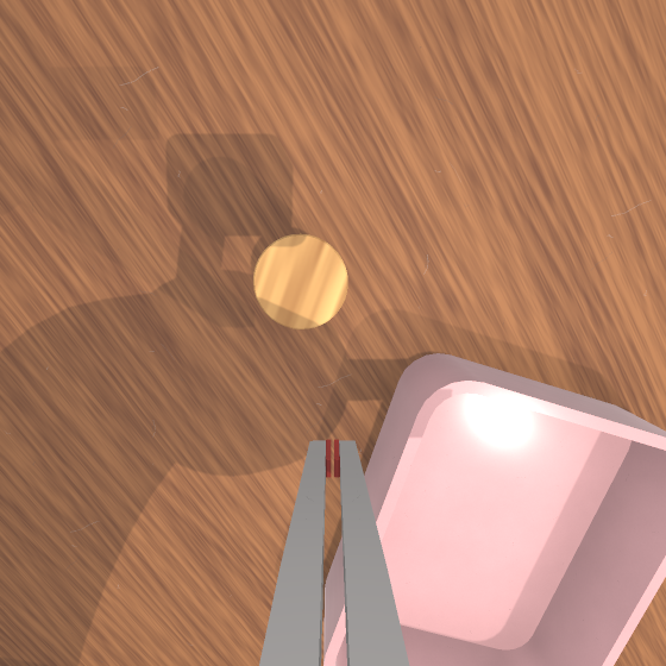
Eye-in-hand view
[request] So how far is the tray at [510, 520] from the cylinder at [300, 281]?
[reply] 0.198 m
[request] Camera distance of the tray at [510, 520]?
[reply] 0.223 m
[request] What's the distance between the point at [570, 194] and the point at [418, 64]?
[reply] 0.099 m
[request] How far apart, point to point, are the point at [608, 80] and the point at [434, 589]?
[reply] 0.295 m
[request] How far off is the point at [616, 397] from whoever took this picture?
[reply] 0.210 m
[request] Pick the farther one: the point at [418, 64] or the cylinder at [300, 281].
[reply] The point at [418, 64]
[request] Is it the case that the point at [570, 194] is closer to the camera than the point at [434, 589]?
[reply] Yes
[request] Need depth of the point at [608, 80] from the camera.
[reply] 0.177 m
